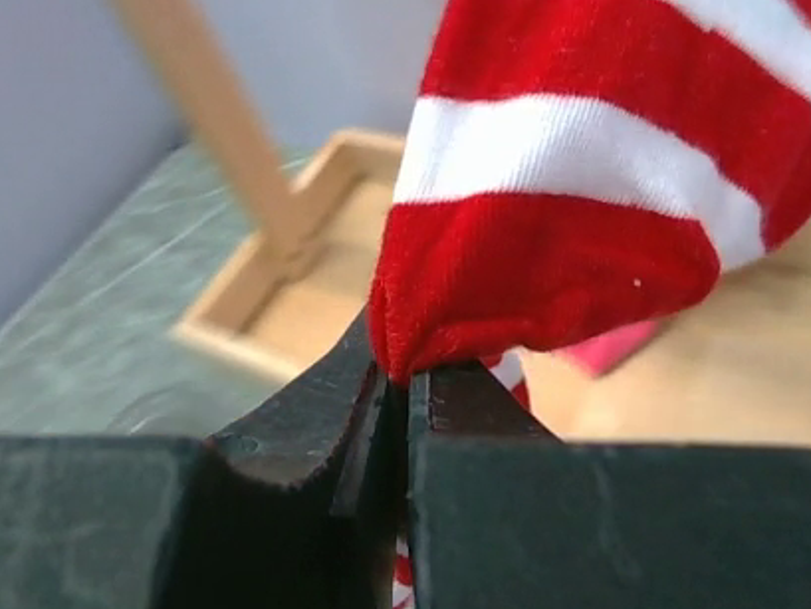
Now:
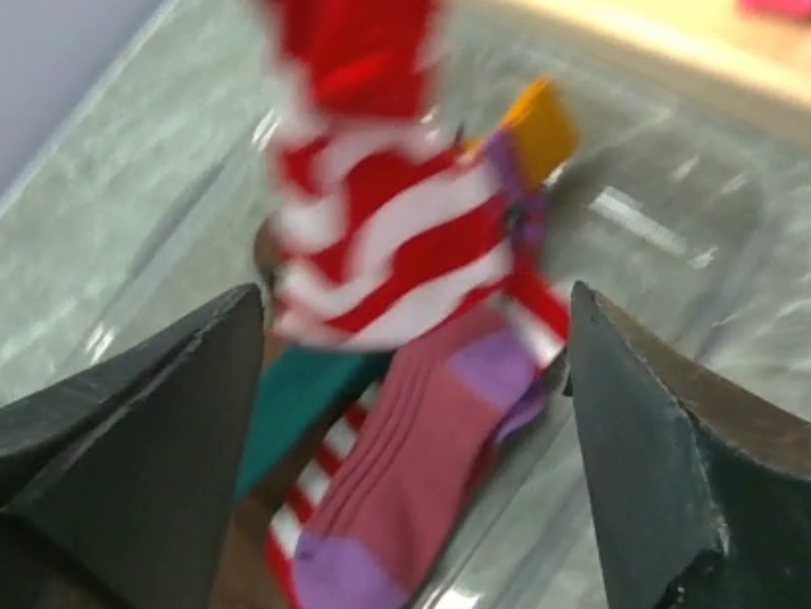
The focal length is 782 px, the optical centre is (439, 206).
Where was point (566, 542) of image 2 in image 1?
out of view
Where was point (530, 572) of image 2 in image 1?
out of view
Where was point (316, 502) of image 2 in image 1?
out of view
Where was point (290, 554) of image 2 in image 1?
out of view
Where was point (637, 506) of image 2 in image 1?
on the gripper
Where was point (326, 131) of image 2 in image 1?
moved
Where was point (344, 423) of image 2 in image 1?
out of view
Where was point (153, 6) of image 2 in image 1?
out of view
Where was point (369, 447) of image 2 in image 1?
out of view
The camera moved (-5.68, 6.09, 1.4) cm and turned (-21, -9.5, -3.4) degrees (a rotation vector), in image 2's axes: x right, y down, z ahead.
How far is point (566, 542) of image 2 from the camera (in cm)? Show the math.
In image 1: out of view, so can't triangulate
Depth by eye ≈ 41.9 cm
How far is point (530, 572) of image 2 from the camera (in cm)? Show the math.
In image 1: out of view, so can't triangulate
Depth by eye ≈ 41.9 cm
